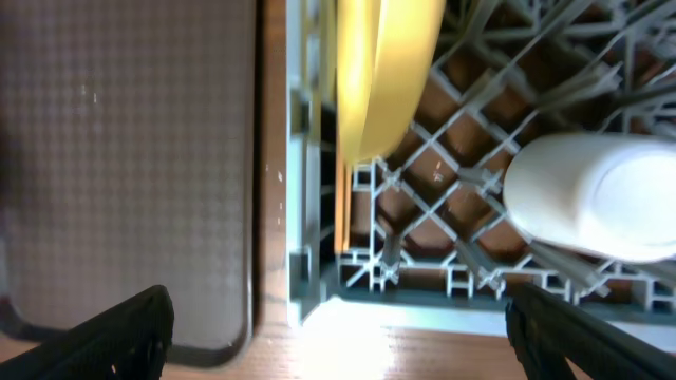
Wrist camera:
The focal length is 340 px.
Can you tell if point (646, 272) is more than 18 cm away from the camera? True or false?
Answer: True.
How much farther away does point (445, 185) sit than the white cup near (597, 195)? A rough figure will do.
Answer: About 12 cm.
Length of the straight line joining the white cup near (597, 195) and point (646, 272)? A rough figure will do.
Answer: About 13 cm.
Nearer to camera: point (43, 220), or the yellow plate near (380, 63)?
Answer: The yellow plate near (380, 63).
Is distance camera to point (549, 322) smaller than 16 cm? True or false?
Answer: True.
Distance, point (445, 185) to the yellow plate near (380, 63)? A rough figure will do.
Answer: About 18 cm.
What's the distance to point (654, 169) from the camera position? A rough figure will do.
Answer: About 15 cm.
